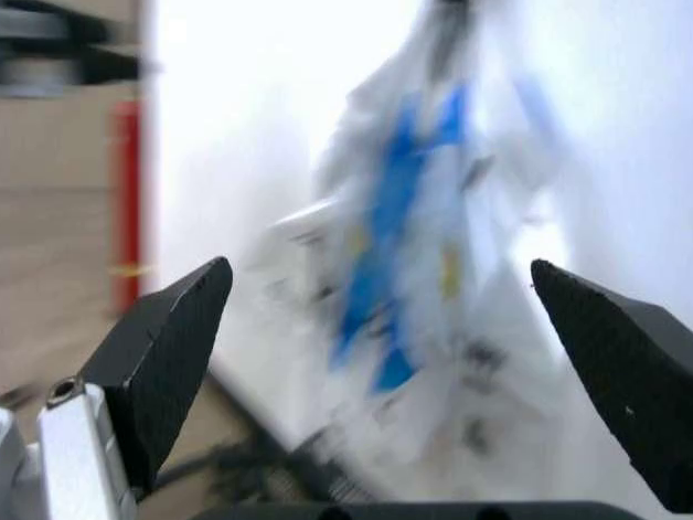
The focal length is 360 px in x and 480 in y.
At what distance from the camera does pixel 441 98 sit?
1.238 ft

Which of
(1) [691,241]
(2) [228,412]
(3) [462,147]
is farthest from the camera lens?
(2) [228,412]

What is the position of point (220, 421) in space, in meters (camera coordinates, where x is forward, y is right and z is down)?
(0.685, -0.246, 0.235)

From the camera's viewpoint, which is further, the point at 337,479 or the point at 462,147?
the point at 337,479

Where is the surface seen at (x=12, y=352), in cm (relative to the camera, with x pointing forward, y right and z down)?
(75.6, -72.7, 15.1)

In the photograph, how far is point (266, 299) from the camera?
61.0 cm

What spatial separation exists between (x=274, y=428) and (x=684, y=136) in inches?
23.09

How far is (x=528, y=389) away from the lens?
0.332 m

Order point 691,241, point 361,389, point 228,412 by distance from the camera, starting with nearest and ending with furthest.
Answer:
point 691,241
point 361,389
point 228,412

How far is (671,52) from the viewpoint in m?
0.272

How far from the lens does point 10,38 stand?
0.183 meters

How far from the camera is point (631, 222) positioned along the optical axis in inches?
11.49

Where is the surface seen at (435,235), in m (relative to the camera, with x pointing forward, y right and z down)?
(0.368, 0.090, -0.018)

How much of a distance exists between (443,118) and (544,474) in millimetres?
281

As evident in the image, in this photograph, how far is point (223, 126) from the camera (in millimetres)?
670

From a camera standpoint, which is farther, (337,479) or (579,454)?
(337,479)

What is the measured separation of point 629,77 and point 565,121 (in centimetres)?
4.8

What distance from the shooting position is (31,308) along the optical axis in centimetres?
92.0

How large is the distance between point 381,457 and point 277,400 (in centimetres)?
21.9

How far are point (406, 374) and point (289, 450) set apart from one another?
0.281 meters

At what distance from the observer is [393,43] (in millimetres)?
424

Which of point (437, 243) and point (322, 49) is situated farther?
point (322, 49)

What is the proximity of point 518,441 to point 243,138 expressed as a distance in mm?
539
